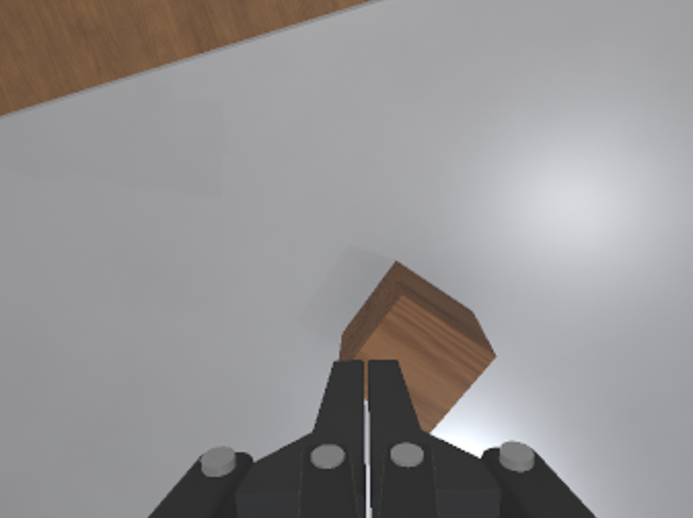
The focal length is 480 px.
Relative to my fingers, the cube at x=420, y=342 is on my right.
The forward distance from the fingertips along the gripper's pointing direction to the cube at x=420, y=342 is 11 cm.
